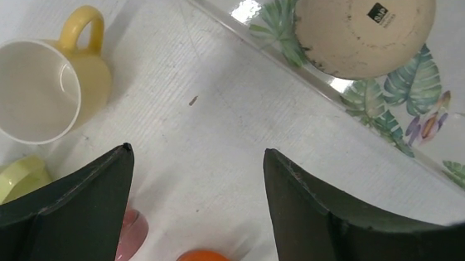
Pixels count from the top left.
A person stands in front of the camera, facing it. Which of their hands, left or right, is nearer to the yellow mug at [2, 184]?
Answer: Right
If you covered the half of the photo that doesn't show the yellow mug, which half would stay visible, left or right?
Answer: Left
